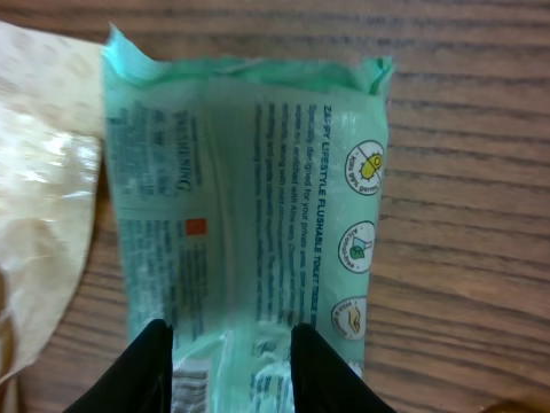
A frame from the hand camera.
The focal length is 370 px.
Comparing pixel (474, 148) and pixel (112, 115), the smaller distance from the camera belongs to pixel (112, 115).
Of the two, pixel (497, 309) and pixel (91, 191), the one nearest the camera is pixel (91, 191).
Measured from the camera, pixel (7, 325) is 11.8 cm away.
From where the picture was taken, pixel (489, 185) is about 12.3 cm away.
